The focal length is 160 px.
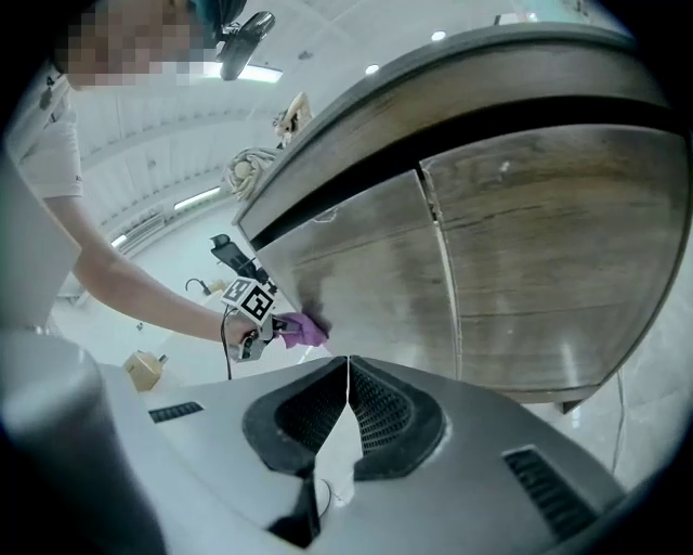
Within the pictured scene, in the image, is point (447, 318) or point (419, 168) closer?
point (419, 168)

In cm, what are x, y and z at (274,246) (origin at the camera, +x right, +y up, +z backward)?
(-14.7, 6.0, -31.3)

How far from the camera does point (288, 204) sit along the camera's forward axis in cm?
22.6

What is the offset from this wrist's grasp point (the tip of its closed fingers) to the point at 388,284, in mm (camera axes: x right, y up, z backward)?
(66, 41, -125)

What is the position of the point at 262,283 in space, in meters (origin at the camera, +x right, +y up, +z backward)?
(-1.112, -0.095, -2.016)

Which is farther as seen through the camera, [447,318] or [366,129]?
[447,318]

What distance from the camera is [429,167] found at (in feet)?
0.410

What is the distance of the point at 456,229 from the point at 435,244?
0.090 feet

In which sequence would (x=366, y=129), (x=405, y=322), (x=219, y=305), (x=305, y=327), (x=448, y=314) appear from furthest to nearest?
(x=219, y=305)
(x=305, y=327)
(x=405, y=322)
(x=448, y=314)
(x=366, y=129)

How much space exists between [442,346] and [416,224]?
218 mm

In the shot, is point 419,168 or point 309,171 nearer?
point 419,168

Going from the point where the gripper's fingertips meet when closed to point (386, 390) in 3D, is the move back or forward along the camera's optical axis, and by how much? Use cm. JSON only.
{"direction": "back", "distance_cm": 3.6}

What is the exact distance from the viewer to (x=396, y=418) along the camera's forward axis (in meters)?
0.061

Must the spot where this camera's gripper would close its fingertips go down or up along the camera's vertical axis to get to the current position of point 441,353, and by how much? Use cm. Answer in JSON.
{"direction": "down", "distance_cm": 9.1}

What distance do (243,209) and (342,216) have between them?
0.229 metres

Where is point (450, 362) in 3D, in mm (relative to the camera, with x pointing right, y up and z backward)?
(201, -167, -264)

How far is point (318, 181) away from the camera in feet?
0.598

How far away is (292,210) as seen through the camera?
23.4cm

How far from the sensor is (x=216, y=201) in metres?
3.461

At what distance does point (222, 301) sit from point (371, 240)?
0.297 m

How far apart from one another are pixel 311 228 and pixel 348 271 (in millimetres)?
87

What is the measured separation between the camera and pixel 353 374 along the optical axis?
9.5 centimetres

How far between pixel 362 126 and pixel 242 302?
0.309 metres

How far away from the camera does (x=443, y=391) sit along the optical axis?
0.199ft

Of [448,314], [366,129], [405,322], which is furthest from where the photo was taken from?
[405,322]

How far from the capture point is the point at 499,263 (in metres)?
0.137

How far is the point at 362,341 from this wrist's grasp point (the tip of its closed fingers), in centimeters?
28.9
